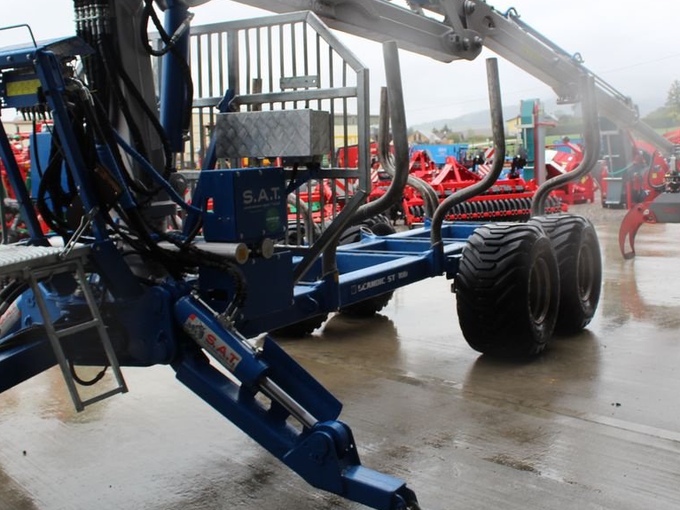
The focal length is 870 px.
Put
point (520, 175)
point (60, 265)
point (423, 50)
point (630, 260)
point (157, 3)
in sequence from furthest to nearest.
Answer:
point (520, 175) > point (630, 260) > point (423, 50) > point (157, 3) > point (60, 265)

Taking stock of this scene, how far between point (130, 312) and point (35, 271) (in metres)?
0.61

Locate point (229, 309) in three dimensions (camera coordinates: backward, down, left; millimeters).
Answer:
(-4046, 253, 512)

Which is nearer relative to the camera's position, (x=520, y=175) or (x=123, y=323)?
(x=123, y=323)

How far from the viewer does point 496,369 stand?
5994 millimetres

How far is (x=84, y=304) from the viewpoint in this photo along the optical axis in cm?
407

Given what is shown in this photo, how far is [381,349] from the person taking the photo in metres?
6.76

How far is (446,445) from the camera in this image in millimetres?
4549

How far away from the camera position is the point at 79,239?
13.1ft

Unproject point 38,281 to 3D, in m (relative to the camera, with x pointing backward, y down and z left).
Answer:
(-3.74, 0.11, 1.28)

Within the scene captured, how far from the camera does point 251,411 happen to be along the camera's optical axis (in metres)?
3.73

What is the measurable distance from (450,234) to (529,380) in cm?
251

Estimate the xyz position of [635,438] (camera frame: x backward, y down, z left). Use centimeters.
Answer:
(-455, 96, -155)

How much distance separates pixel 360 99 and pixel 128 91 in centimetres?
113

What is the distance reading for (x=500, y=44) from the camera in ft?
25.6

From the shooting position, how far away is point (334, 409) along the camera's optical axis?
3951mm

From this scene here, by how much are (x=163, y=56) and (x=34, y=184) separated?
3.27 ft

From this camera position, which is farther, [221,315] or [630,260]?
[630,260]

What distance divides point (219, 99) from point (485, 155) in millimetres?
16770

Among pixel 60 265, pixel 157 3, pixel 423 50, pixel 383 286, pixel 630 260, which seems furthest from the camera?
pixel 630 260

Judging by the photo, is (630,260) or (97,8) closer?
(97,8)

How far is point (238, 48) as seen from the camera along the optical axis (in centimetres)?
484

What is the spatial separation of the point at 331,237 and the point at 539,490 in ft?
5.46
